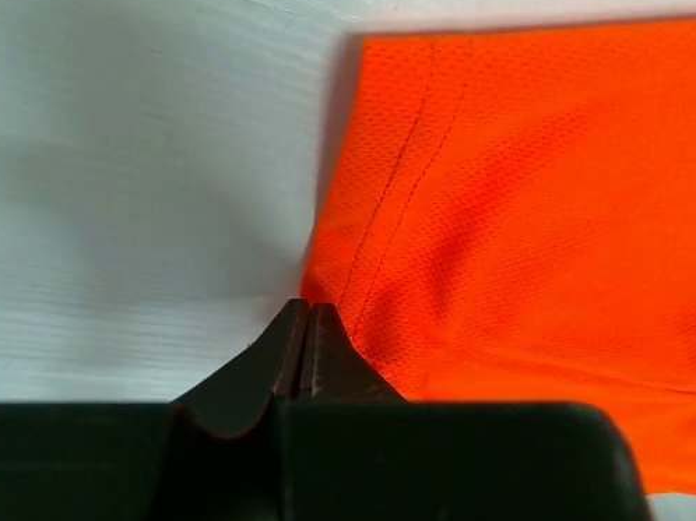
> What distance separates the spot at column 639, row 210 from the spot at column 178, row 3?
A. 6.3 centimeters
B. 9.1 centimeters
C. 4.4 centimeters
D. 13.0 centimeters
D
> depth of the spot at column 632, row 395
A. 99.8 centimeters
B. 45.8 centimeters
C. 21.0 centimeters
C
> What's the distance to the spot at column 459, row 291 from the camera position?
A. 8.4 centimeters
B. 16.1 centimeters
B
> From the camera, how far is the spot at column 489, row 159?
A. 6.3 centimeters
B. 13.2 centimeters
B
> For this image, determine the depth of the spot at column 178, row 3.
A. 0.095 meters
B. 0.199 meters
A
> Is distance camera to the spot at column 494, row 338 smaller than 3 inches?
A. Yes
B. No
B
